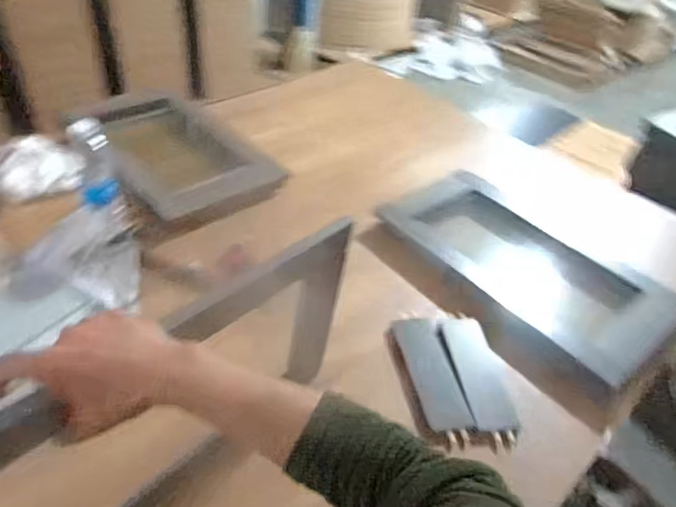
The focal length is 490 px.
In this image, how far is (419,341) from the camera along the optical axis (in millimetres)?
786

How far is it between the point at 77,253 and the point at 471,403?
2.280 feet

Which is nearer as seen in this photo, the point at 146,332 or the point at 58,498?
the point at 146,332

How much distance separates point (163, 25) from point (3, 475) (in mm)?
2026

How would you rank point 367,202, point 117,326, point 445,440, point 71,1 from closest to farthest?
1. point 117,326
2. point 445,440
3. point 367,202
4. point 71,1

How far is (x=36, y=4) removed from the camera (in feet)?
5.895

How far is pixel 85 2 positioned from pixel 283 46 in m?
1.088

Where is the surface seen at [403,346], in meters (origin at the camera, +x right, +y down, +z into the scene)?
(0.103, 0.148, 0.783)

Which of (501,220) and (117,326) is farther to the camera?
(501,220)

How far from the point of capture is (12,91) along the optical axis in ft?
6.051

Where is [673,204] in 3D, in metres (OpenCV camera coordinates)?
(1.152, -0.168, 1.695)

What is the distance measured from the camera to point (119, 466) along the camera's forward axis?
642mm

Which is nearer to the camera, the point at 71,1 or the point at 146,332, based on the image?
the point at 146,332

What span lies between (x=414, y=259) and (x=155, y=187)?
1.779ft

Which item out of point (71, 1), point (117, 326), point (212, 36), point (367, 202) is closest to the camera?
point (117, 326)

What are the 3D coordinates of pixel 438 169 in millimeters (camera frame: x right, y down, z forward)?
(353, -293, 1722)

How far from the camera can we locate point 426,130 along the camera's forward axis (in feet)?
5.674

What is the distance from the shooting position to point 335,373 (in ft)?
2.346

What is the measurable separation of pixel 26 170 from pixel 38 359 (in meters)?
0.844

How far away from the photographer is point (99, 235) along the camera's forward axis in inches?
34.90

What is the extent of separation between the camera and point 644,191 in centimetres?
177.2

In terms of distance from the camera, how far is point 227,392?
388mm

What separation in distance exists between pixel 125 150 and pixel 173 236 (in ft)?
0.647
